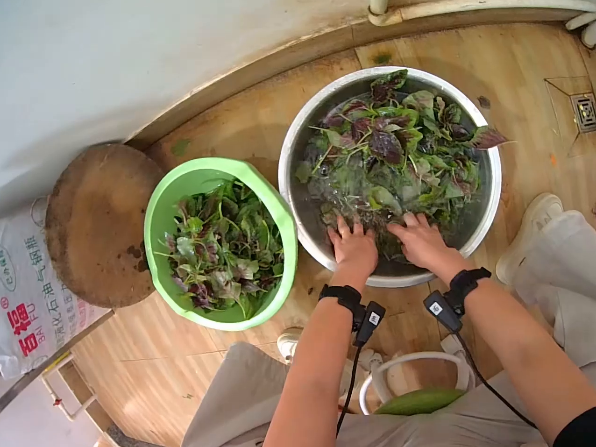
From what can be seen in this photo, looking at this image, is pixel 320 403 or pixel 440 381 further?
pixel 440 381

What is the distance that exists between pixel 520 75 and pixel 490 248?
407mm

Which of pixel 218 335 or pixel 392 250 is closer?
pixel 392 250

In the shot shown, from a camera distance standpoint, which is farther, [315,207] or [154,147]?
[154,147]

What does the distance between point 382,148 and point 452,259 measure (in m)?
0.22

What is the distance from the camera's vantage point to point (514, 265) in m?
0.46

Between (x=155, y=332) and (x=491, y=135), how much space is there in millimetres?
1024

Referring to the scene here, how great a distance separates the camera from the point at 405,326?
2.007 ft

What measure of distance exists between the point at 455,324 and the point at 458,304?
0.03 m

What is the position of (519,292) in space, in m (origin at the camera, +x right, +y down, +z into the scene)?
(0.424, 0.133, 0.423)

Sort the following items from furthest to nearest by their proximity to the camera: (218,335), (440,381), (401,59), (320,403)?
(218,335) > (440,381) > (401,59) > (320,403)

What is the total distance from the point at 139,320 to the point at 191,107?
67.5 centimetres

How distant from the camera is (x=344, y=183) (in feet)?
1.72

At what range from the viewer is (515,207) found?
0.49 metres

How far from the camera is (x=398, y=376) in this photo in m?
0.64

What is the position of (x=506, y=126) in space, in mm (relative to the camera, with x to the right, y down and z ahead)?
(422, -214, 459)

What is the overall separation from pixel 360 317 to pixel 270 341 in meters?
0.38

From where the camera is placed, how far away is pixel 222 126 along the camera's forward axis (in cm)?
60.9

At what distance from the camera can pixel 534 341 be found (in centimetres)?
21.9

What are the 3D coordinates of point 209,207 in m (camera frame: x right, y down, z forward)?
(-0.176, -0.033, 0.555)

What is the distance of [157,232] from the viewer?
577mm

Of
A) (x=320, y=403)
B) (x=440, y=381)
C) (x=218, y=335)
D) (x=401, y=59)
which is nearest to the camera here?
(x=320, y=403)

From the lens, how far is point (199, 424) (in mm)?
335
